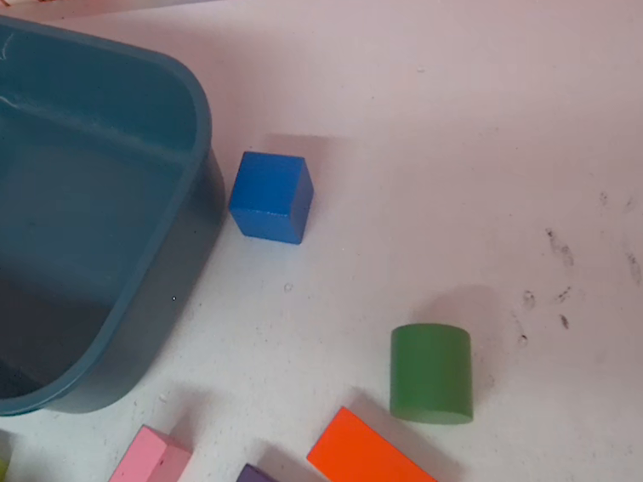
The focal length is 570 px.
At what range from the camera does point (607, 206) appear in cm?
26.9

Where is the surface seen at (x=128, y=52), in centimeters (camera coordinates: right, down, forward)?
(-9.5, -8.5, 26.4)

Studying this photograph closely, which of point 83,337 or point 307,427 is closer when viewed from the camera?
point 307,427

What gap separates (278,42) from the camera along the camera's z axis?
33.8 cm

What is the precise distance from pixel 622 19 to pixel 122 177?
0.870 feet

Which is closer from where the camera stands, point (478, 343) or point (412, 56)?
point (478, 343)

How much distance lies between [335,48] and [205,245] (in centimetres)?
13.6

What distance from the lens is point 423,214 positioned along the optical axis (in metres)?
0.280

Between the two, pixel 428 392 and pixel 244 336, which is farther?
pixel 244 336

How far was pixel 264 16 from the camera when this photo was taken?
348mm

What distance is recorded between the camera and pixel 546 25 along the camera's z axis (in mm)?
311

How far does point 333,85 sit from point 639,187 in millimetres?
148

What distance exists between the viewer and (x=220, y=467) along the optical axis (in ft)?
0.811

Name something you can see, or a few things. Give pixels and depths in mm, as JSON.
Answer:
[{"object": "bin", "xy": [46, 63], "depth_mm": 303}]

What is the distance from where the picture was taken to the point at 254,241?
0.288 meters

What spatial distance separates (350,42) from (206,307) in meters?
0.161

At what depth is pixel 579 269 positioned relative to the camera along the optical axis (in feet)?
0.852

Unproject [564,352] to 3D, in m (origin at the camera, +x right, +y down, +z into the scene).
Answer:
(0.093, 0.042, 0.247)
